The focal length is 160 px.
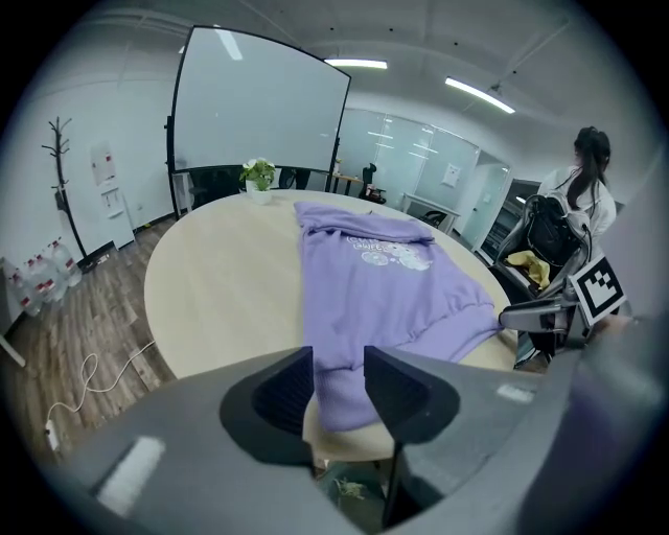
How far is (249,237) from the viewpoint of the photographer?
283 millimetres

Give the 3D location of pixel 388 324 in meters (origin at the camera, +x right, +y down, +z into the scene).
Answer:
(0.060, 0.062, 0.171)

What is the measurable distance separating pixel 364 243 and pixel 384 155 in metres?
3.814

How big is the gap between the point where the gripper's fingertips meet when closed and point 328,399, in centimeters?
5.1

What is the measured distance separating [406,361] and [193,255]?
31.1cm

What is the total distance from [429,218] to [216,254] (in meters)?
3.499

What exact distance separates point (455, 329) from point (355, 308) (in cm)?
14.0

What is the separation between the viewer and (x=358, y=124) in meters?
2.799

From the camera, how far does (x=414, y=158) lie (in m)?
2.818

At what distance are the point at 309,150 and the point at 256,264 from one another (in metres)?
1.237

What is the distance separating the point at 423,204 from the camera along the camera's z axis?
2311 millimetres

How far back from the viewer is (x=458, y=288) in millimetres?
248

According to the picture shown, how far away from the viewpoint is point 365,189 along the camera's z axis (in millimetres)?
3172

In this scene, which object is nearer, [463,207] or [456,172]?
[456,172]

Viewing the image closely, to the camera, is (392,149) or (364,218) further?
(392,149)

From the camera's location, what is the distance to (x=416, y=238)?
0.396m

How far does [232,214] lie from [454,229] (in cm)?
568.8

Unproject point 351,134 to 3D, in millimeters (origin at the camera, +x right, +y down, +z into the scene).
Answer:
(363, -3140, 2946)

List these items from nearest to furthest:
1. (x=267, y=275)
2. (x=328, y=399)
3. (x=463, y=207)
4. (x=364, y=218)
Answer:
(x=328, y=399) → (x=267, y=275) → (x=364, y=218) → (x=463, y=207)

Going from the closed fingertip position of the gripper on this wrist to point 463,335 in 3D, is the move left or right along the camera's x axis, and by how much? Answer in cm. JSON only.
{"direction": "right", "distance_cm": 16.0}

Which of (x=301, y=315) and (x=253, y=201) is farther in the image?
(x=253, y=201)

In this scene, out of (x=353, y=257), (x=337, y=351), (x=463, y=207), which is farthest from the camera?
(x=463, y=207)

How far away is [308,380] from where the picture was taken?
0.290ft

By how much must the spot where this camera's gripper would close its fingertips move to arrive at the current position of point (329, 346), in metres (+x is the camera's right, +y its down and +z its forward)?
(-0.014, 0.017, 0.029)

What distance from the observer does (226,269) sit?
0.659ft

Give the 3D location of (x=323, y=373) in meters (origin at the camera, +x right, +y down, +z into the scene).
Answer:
(-0.010, 0.087, 0.119)

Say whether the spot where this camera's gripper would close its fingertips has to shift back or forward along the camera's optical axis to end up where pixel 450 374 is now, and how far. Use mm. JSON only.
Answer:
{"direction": "back", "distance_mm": 58}
